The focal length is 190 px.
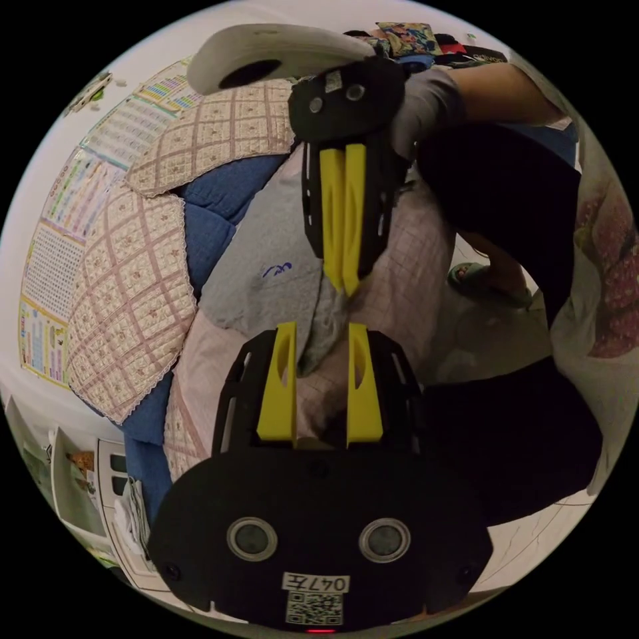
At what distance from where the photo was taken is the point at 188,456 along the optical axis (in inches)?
16.86

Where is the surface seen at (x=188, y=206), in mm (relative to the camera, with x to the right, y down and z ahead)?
(-563, -502, 571)

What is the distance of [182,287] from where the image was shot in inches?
22.50

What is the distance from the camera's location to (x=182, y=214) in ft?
1.760

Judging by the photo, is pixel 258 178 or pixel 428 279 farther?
pixel 258 178

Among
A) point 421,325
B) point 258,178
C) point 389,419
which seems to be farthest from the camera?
point 258,178

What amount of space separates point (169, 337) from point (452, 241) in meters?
0.933

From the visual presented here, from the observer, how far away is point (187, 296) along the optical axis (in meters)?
0.591

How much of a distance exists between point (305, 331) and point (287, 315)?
2.09 inches

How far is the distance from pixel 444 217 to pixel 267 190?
0.666 meters

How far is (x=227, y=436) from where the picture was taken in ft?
0.194

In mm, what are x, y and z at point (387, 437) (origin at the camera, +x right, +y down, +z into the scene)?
(25, 42, 60)

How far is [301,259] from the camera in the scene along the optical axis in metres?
0.331

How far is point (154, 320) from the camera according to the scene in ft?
1.746

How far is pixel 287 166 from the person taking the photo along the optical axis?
624 mm

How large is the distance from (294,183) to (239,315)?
0.443 metres

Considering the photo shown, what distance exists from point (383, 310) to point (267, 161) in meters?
0.877

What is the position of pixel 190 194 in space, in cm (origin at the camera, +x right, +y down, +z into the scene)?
(-56.1, -56.1, 56.2)

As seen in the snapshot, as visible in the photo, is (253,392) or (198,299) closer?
(253,392)

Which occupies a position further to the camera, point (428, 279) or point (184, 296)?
point (184, 296)

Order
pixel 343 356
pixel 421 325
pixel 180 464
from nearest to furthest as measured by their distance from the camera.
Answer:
pixel 343 356
pixel 421 325
pixel 180 464

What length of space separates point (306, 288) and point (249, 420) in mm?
256

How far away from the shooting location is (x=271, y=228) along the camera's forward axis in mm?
449
